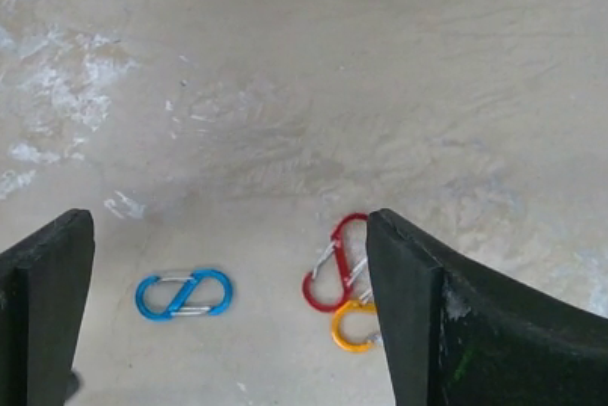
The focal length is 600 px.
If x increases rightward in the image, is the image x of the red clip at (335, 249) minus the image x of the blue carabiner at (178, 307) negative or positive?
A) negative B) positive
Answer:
B
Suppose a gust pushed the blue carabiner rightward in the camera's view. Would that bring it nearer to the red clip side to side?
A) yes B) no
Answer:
A
